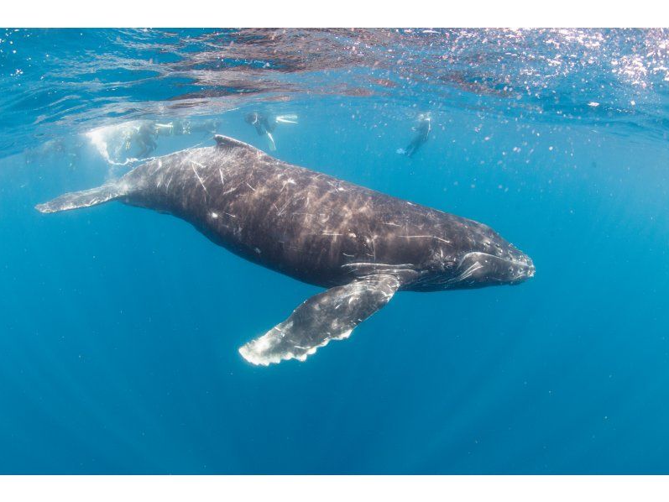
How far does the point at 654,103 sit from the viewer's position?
2168 cm

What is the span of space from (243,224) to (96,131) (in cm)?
2789

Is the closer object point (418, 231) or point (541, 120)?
point (418, 231)

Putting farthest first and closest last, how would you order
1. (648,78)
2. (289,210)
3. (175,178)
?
1. (648,78)
2. (175,178)
3. (289,210)

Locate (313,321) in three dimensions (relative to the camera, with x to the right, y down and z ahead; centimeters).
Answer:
(-39, 130, 672)

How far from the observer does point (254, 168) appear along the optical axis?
8.54 metres

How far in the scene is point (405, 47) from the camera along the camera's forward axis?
1614 cm

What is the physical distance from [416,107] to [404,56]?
16686mm

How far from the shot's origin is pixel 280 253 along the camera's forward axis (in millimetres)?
7788

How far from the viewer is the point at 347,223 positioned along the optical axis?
301 inches

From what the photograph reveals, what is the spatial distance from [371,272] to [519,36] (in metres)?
12.6

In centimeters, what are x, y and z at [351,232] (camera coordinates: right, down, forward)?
(35, -39, 758)

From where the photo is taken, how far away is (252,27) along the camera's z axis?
11316 mm

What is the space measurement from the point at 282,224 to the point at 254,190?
1130 millimetres

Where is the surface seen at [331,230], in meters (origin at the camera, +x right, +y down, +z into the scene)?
(-0.05, -0.43, 7.57)

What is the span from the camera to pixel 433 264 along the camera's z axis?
25.8 ft

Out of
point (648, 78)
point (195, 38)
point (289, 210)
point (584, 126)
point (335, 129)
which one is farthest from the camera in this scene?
point (335, 129)

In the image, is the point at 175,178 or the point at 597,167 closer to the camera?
the point at 175,178

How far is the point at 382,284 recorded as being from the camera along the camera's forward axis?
7.22 m

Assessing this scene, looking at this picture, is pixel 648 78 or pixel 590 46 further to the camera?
pixel 648 78

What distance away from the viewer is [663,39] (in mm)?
13202

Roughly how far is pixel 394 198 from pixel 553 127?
1393 inches

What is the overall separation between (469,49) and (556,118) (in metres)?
19.4
